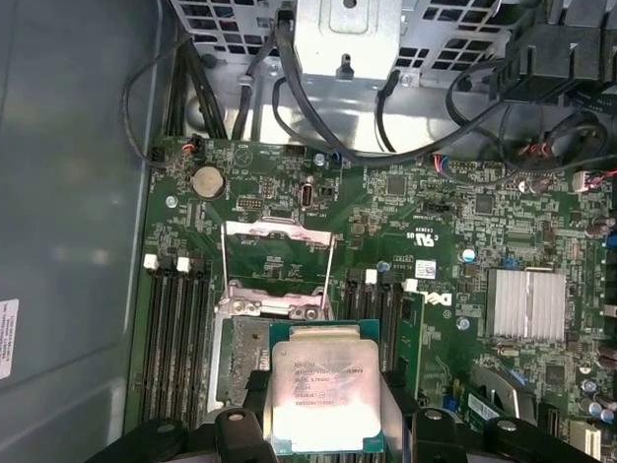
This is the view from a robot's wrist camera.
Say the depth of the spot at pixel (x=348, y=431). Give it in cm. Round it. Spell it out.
Fifteen centimetres
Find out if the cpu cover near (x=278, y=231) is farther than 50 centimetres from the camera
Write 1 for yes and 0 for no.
0
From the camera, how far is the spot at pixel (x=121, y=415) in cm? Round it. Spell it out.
Twenty-five centimetres
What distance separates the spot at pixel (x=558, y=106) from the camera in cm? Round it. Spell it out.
Twenty-five centimetres
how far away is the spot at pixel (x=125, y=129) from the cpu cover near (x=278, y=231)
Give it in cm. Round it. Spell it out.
Eleven centimetres
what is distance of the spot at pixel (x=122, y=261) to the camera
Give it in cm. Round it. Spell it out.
Twenty-four centimetres
